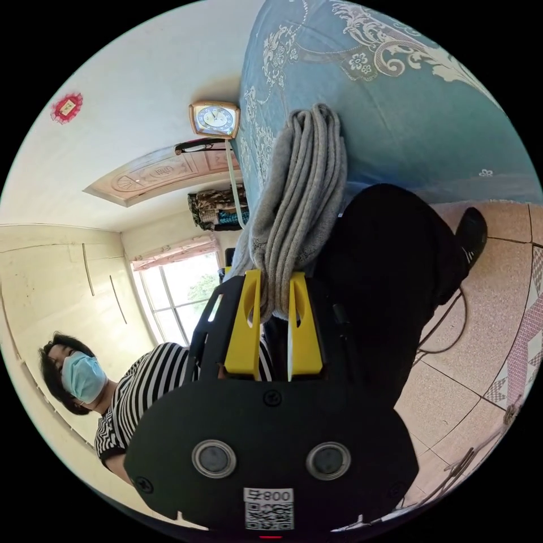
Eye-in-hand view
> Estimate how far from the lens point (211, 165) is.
1.685 meters
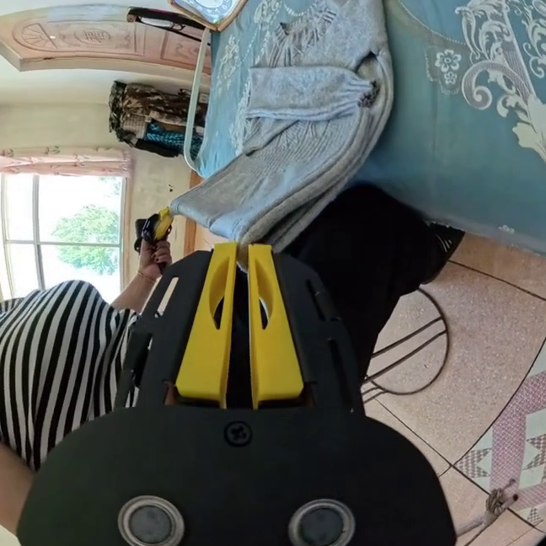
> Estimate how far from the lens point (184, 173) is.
2.917 meters
